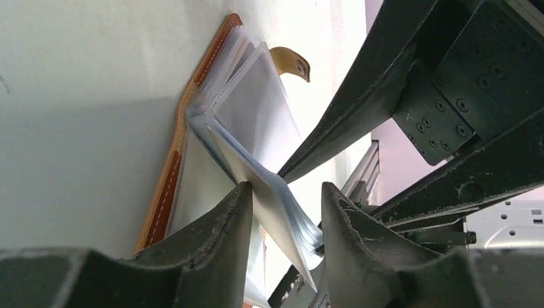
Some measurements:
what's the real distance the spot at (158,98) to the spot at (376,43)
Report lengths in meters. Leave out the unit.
0.095
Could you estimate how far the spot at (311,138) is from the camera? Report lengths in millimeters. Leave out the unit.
161
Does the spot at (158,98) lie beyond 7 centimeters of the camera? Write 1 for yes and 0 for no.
1
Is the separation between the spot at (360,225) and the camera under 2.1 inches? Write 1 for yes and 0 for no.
0
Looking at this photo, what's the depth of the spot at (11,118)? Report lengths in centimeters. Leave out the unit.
9.6
